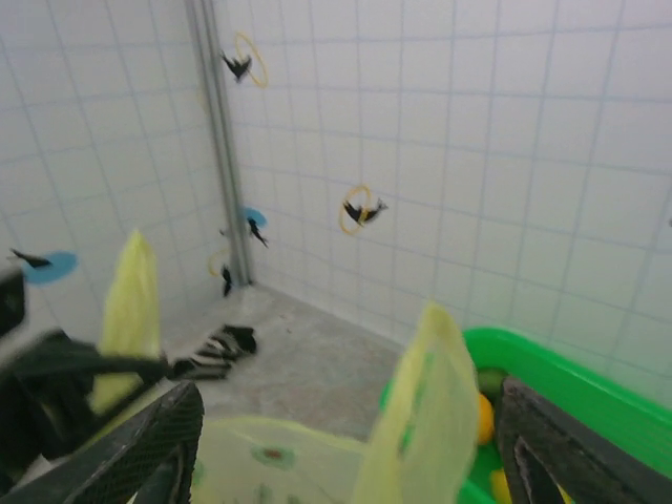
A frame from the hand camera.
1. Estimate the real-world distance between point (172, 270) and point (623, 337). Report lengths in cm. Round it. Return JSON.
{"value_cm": 81}
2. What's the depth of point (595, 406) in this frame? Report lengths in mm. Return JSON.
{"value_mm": 535}
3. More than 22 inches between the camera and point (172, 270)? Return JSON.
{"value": true}
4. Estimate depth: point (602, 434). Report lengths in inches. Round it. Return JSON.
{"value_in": 21}
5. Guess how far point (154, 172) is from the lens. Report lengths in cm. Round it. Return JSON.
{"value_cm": 79}
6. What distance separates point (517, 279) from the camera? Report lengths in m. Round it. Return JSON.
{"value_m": 0.60}
